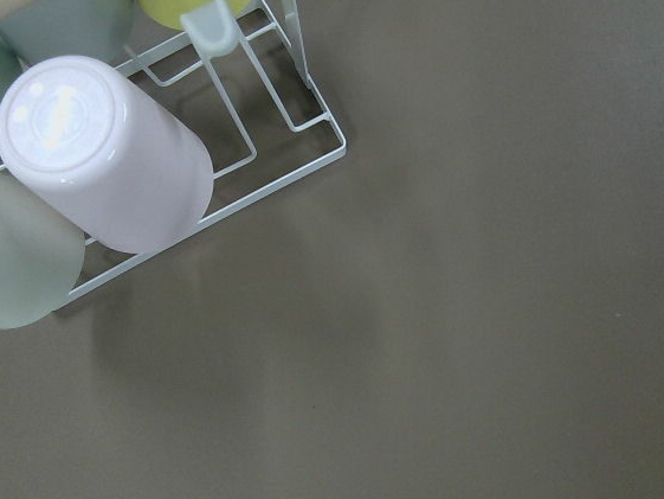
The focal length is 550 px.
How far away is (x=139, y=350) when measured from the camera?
1.159 feet

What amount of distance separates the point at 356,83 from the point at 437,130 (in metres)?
0.065

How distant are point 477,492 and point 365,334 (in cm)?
11.5

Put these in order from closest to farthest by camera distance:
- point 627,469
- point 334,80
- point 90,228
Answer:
point 90,228 < point 627,469 < point 334,80

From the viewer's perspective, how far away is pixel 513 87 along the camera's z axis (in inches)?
15.03

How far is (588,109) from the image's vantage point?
37.7 centimetres

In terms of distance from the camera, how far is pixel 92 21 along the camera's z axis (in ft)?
0.937

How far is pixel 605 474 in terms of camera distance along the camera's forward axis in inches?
12.98

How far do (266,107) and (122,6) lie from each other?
113 millimetres

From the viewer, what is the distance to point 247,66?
39.0 centimetres

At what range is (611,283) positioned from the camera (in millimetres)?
352

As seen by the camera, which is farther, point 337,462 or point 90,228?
point 337,462

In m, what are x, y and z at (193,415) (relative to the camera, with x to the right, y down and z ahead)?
(-0.087, 0.104, 0.344)

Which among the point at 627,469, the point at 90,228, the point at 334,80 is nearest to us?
the point at 90,228

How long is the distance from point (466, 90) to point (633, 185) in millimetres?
126

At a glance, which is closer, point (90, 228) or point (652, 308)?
point (90, 228)

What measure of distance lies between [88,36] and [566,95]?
30.2cm

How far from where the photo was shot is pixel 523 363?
344 mm

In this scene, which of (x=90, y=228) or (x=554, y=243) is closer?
(x=90, y=228)

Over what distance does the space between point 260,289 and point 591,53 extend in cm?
27.9

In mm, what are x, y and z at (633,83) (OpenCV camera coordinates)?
(206, -113, 380)

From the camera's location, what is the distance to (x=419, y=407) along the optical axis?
341mm

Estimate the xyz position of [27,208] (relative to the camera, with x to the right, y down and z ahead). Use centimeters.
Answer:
(-13.6, -1.9, 24.4)
